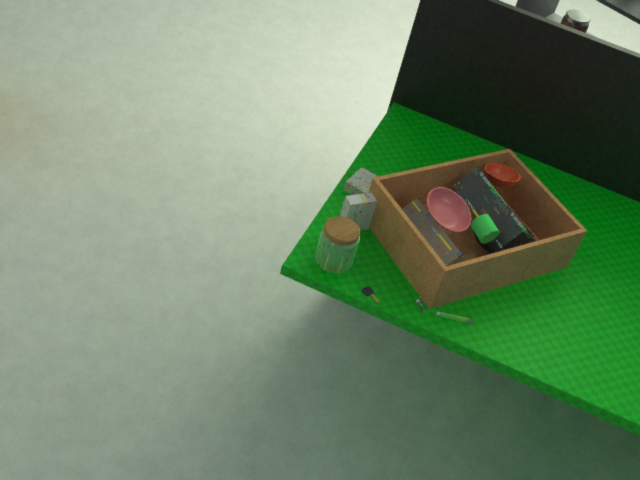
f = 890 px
> What's the range from the camera to the box @ column 494, row 207? Report lengths in centimeters. Reply in plain English.
I'd estimate 204 centimeters.
> How far away does the bowl @ column 501, row 175 sit from the point where this was shot? Report lengths in centimeters. Reply in plain English.
Around 215 centimeters.
> Distance, the spot at pixel column 432, row 194 to the box @ column 494, row 207? Report lengths in centimeters. Reply in plain English.
I'd say 15 centimeters.
> what is distance of the spot at pixel column 247, row 291 to the camera
Report lengths in centimeters. Reply in plain English.
Maybe 287 centimeters.
> Which sits in front relative to the camera, the cylinder @ column 484, row 228 or the spot at pixel column 109, row 138? Reply in plain English.
It looks like the cylinder @ column 484, row 228 is nearer.
> Report the point-to-point distance between the bowl @ column 501, row 175 and the cylinder @ column 484, row 228. Report lengths in centimeters. Reply in plain English.
I get 22 centimeters.
